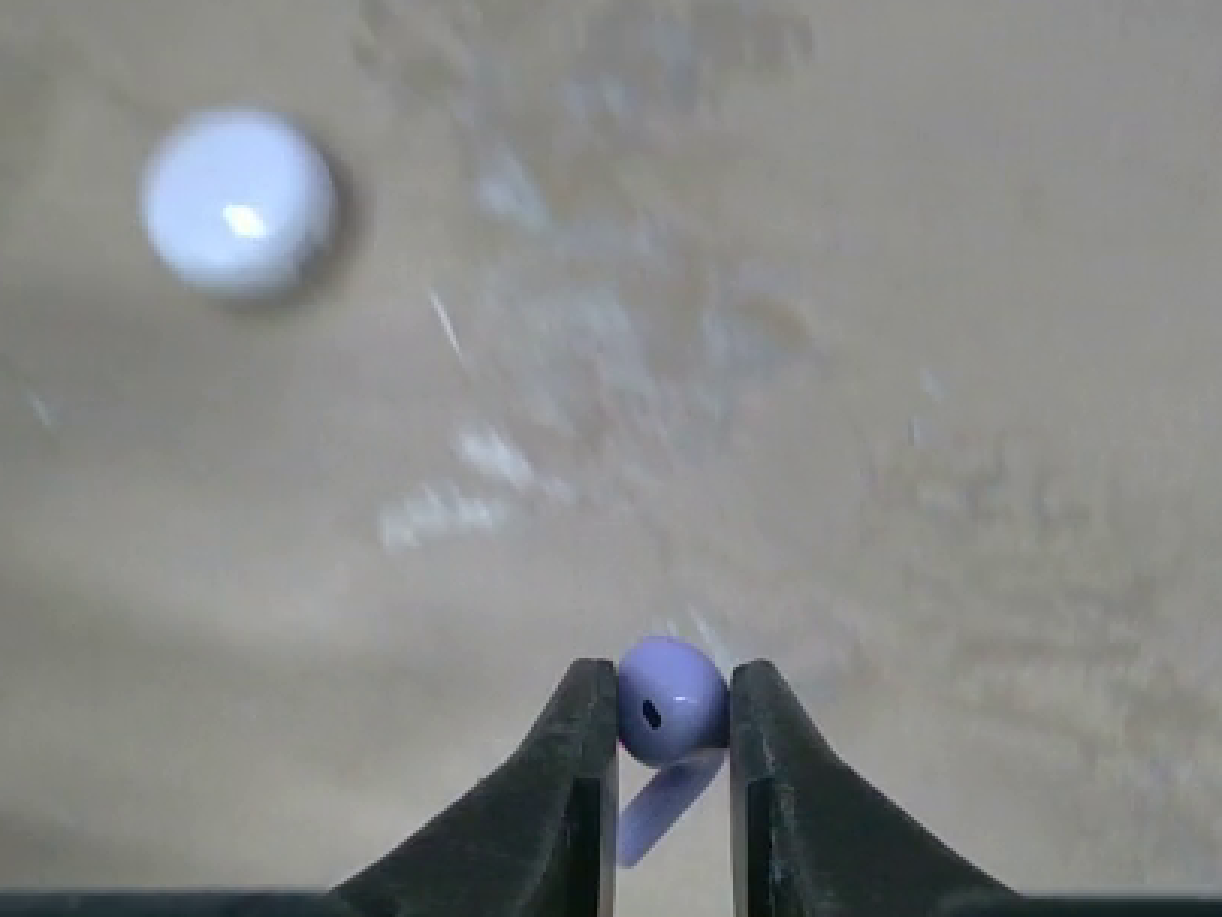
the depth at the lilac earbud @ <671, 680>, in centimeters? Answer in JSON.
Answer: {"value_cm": 14}
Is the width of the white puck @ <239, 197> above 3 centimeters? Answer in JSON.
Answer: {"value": true}
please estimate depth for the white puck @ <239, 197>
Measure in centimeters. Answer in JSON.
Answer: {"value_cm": 30}
